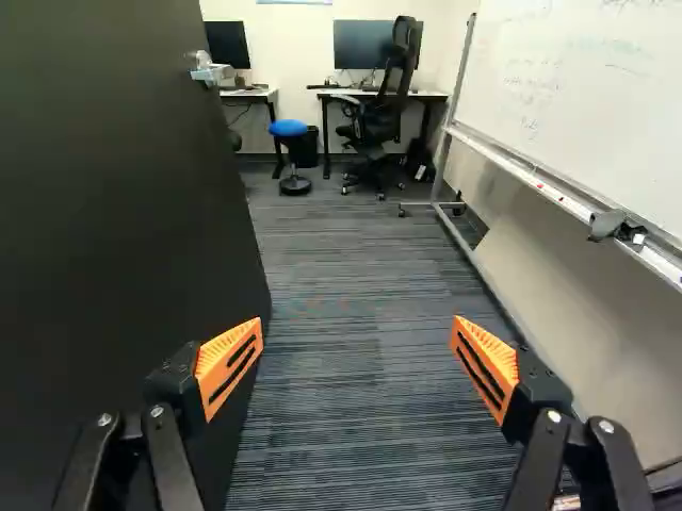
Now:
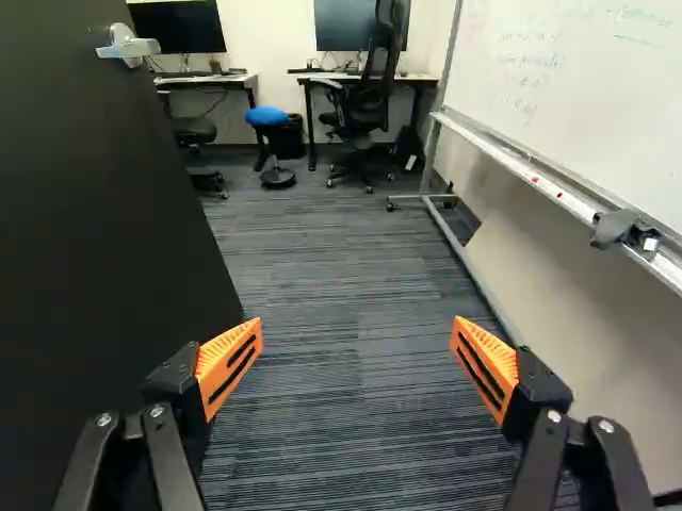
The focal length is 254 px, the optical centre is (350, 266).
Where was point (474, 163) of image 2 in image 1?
[482, 173]
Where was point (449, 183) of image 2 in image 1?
[457, 192]
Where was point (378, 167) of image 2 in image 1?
[389, 176]
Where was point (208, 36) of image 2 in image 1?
[235, 54]
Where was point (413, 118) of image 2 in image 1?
[423, 131]
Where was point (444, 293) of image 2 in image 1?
[455, 291]
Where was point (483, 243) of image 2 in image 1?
[490, 246]
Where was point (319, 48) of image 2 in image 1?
[336, 66]
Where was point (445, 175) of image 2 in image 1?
[454, 184]
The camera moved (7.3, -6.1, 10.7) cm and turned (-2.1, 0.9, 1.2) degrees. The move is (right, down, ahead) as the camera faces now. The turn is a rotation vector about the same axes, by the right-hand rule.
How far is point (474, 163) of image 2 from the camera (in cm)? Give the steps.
Same point in image 1: (482, 173)
Lens distortion: small
With the camera's turn undone = (482, 173) rotated by (2.1, -0.9, -1.2) degrees = (477, 160)
Disparity in x = 477 - 474 = 3 px, too small to triangulate
Estimated depth ≈ 174.5 cm
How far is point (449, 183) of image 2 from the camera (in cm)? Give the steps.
Same point in image 1: (457, 192)
Lens distortion: small
With the camera's turn undone = (457, 192) rotated by (2.1, -0.9, -1.2) degrees = (452, 180)
Disparity in x = 452 - 449 = 3 px, too small to triangulate
Estimated depth ≈ 212.9 cm
